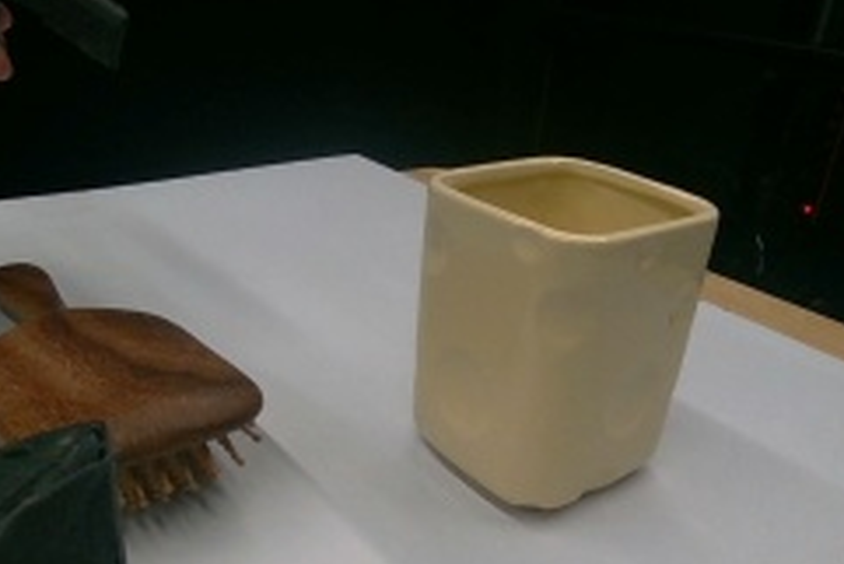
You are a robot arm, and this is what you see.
**Question:** What's the grasp width for the cup at pixel x=565, y=243?
**Answer:** roughly 9.5 centimetres

**Question:** Camera-wise, the cup at pixel x=565, y=243 or the wooden hairbrush at pixel x=89, y=366, which is closer?
**Answer:** The cup is in front.

**Question:** length the cup at pixel x=565, y=243 please
**Answer:** Somewhere around 13.8 centimetres.

**Question:** need distance the cup at pixel x=565, y=243 to the wooden hairbrush at pixel x=89, y=366
**Answer:** They're about 16.7 centimetres apart.

